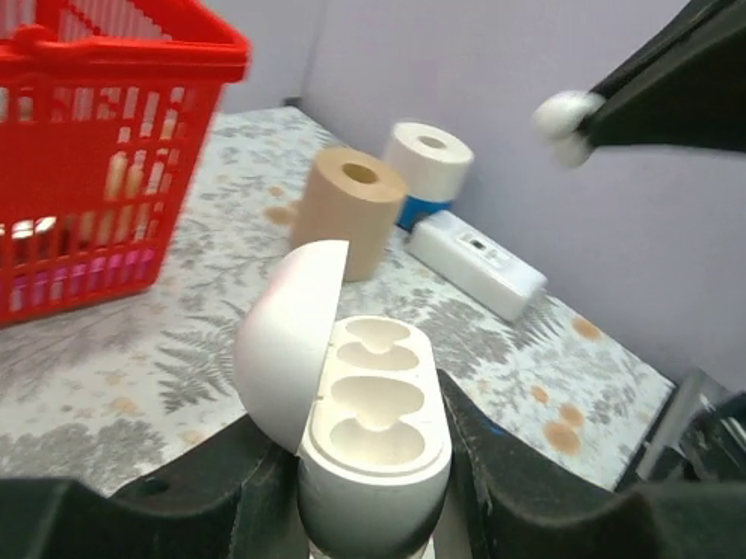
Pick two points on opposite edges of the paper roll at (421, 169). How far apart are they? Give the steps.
Physical span ≈ 13.6 cm
Edges: (399, 224), (438, 130)
Apparent span = √((438 - 399)² + (224 - 130)²) = 102 px
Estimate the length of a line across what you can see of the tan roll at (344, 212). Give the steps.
Physical span ≈ 9.7 cm
Edges: (304, 196), (390, 230)
Apparent span = √((390 - 304)² + (230 - 196)²) = 92 px
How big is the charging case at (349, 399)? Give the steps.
Physical span ≈ 5.6 cm
Edges: (281, 263), (422, 544)
Apparent span = √((422 - 281)² + (544 - 263)²) = 314 px
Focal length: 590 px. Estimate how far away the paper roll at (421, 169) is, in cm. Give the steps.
Distance from the camera = focal length × physical span / apparent span = 590 × 13.6 / 102 = 78.7 cm
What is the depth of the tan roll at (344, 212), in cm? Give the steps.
Distance from the camera = focal length × physical span / apparent span = 590 × 9.7 / 92 = 62.2 cm
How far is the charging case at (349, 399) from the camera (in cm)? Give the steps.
Distance from the camera = focal length × physical span / apparent span = 590 × 5.6 / 314 = 10.5 cm
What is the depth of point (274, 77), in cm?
93.6
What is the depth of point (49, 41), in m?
0.312
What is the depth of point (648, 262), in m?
0.755
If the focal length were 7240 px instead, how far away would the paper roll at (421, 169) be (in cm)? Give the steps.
Distance from the camera = focal length × physical span / apparent span = 7240 × 13.6 / 102 = 965.3 cm
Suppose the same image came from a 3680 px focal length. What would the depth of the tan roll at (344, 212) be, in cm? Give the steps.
Distance from the camera = focal length × physical span / apparent span = 3680 × 9.7 / 92 = 388.0 cm
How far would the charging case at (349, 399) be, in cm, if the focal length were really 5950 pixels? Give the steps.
Distance from the camera = focal length × physical span / apparent span = 5950 × 5.6 / 314 = 106.1 cm
